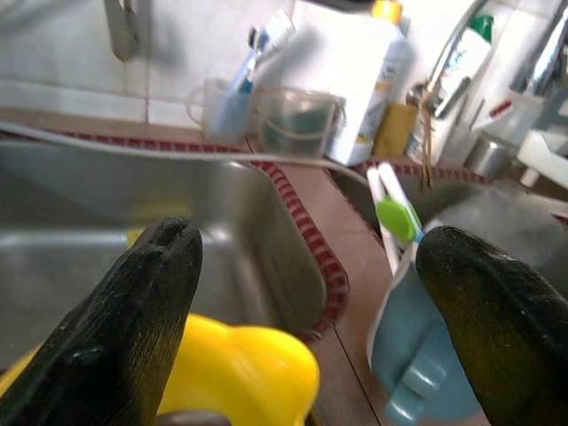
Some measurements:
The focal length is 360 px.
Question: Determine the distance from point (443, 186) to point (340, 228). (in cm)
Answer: The distance is about 35.9 centimeters.

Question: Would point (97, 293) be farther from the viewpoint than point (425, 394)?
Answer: No.

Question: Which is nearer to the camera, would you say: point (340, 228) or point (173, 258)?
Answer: The nearer one is point (173, 258).

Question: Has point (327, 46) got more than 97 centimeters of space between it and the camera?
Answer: No.

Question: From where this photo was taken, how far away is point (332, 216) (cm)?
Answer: That's 41.8 centimeters.

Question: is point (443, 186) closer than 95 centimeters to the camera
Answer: Yes.

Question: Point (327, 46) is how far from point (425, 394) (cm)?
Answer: approx 51.3 centimeters

